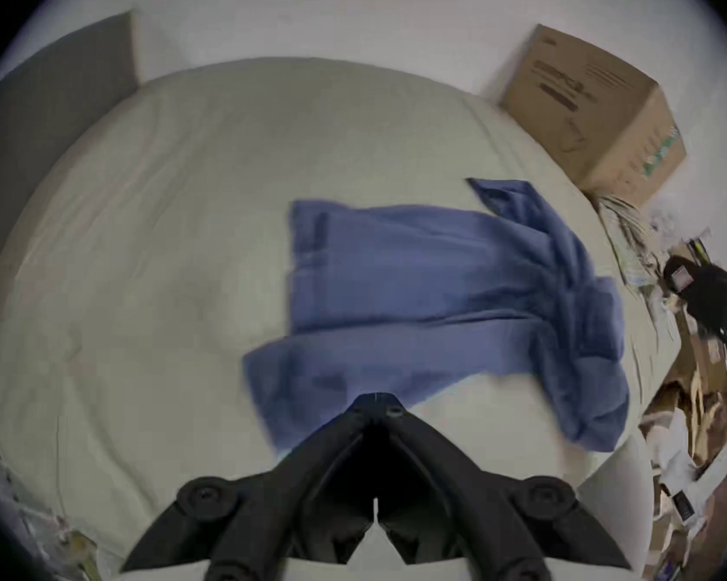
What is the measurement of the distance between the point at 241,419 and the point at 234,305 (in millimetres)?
77

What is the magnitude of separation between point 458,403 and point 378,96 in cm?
56.2

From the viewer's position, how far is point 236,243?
18.1 centimetres

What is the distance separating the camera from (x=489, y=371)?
18.1 centimetres

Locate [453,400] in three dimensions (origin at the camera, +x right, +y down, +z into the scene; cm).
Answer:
(6.7, 8.3, 16.6)

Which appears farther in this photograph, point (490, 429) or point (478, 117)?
point (478, 117)

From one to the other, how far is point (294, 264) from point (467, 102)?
2.651 ft

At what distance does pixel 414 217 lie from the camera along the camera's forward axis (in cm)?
23.3

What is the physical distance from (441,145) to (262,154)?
0.271 metres

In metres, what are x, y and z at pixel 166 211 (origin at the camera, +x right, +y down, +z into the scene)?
(-0.189, -0.076, 0.182)

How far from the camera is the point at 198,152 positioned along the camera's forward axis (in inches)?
9.11

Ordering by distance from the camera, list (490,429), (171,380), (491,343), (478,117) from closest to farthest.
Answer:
(171,380) < (490,429) < (491,343) < (478,117)

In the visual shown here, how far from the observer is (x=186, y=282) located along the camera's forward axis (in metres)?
0.158

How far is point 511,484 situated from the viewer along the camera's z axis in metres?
0.044

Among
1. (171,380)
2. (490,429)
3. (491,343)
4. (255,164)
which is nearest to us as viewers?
(171,380)

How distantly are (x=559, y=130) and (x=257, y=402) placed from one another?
3.493 ft

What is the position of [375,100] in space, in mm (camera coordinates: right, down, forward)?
(18, -379, 400)

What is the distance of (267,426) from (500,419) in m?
0.178

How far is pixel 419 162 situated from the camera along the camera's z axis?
29.6 cm

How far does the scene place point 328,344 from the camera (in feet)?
0.528

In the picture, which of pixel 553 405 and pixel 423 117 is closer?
pixel 553 405

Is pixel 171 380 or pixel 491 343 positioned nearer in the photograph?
pixel 171 380

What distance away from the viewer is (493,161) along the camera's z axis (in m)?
0.368
